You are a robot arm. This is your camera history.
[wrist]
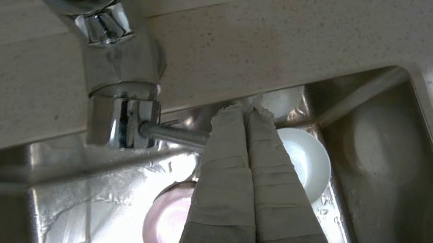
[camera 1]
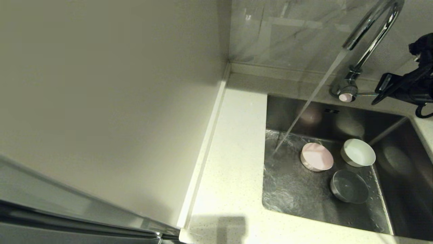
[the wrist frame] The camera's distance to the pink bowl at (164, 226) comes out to 401 millimetres.
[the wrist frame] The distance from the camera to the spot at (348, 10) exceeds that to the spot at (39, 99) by 43 millimetres.
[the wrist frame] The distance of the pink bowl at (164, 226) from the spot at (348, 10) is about 359 millimetres.
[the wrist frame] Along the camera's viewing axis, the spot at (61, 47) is 225 millimetres out.
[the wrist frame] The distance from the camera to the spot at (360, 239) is 400 millimetres.
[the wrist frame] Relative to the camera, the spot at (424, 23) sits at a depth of 252 millimetres.
